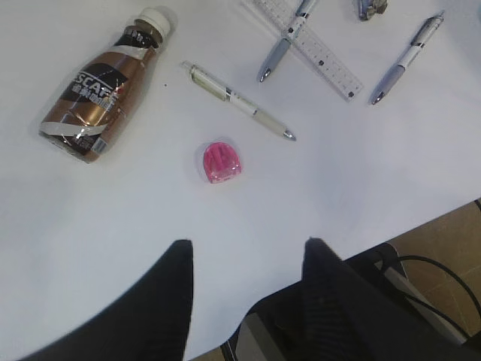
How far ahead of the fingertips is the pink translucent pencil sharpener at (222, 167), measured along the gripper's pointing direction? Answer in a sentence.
For the fingertips to be even with the pink translucent pencil sharpener at (222, 167), the arm must advance 10.2 inches.

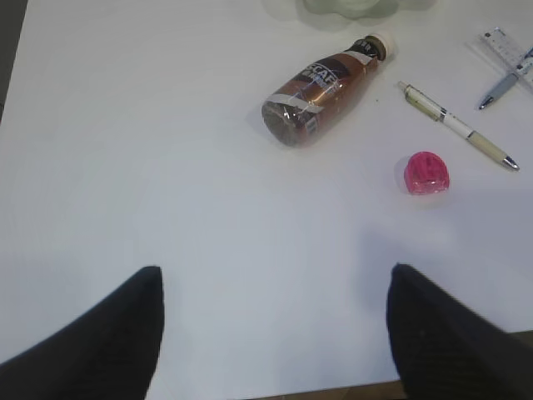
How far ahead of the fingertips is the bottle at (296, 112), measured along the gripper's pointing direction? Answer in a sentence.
For the fingertips to be even with the bottle at (296, 112), the arm must advance 11.5 inches.

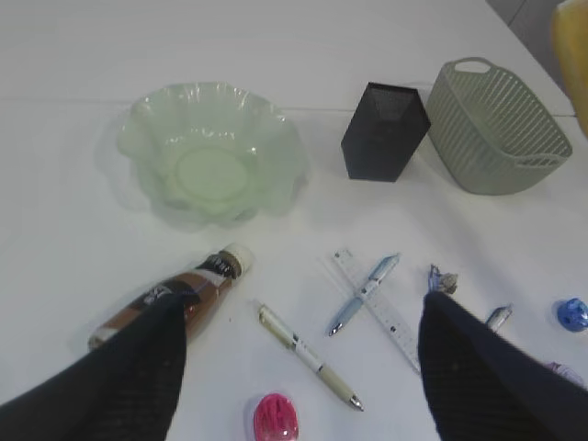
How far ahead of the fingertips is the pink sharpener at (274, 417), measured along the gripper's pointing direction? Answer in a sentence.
For the fingertips to be even with the pink sharpener at (274, 417), the arm must advance 8.1 inches.

